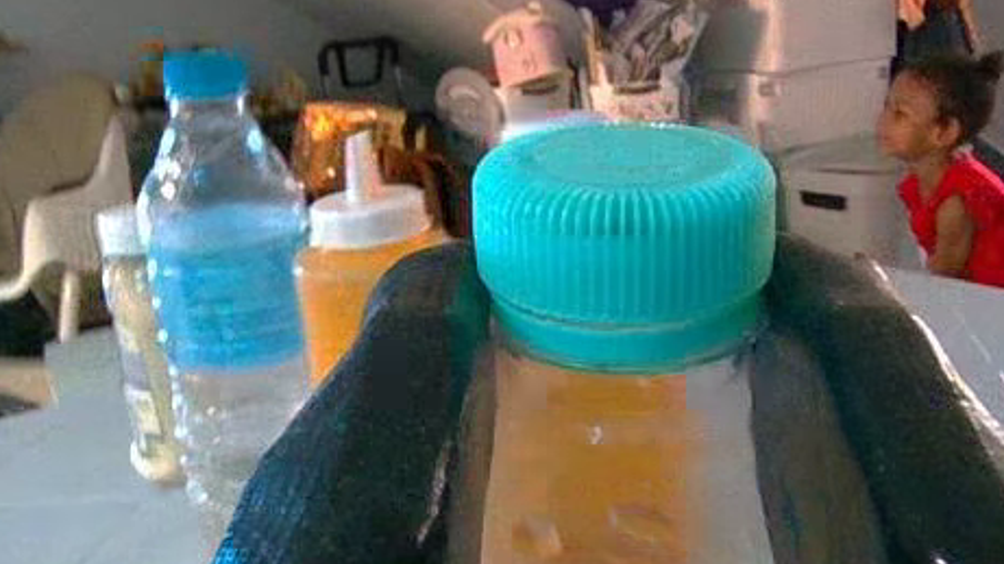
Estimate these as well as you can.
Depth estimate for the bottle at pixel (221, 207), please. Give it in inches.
13.1 inches
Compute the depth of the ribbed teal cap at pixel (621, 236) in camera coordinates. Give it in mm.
78 millimeters
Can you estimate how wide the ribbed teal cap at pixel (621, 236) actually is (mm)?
29 millimeters
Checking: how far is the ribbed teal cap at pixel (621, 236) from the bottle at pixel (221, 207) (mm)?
285 millimeters
